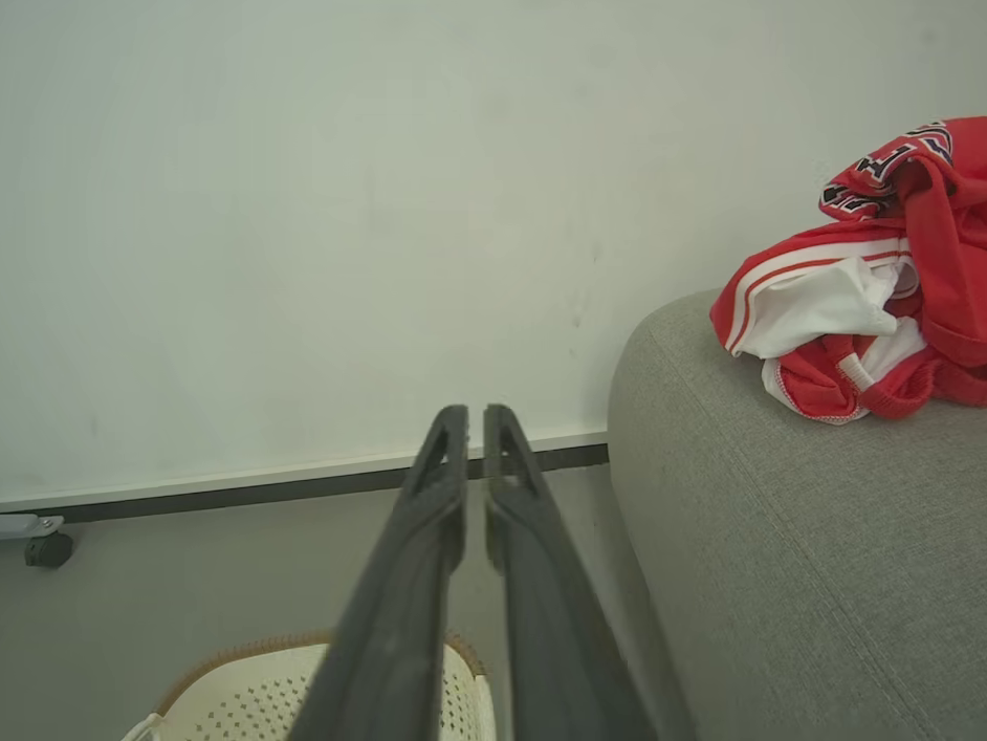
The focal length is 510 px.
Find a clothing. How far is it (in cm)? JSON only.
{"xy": [922, 274], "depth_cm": 28.3}
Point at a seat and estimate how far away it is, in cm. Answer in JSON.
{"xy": [871, 554], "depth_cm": 25.5}
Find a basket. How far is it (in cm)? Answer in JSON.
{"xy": [263, 693], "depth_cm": 49.2}
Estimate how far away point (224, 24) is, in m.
0.512
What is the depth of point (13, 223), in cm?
60.9
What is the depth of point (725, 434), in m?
0.366
